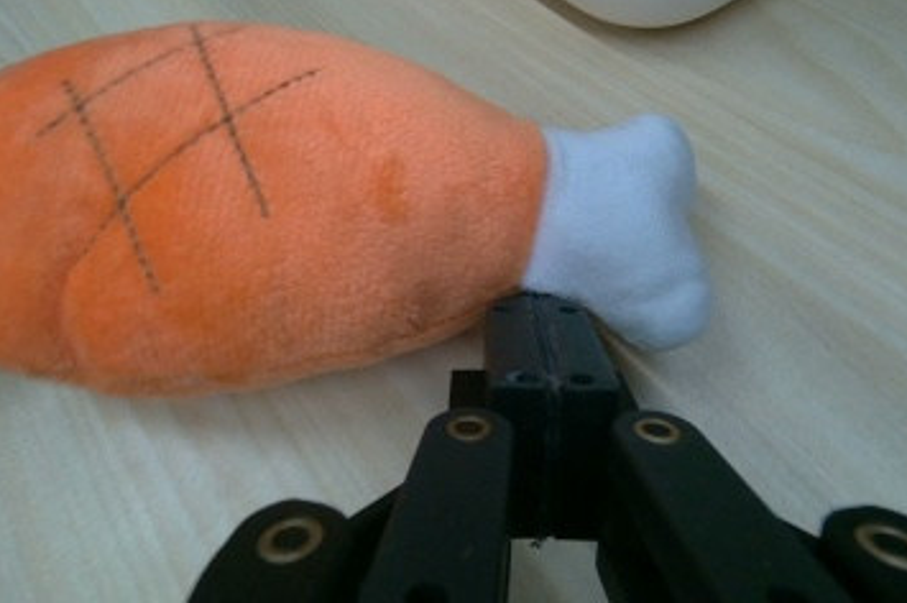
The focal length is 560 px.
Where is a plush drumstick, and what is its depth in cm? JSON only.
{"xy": [238, 208], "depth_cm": 9.3}
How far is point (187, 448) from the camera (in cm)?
11.7
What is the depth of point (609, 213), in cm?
10.3
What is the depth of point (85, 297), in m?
0.09
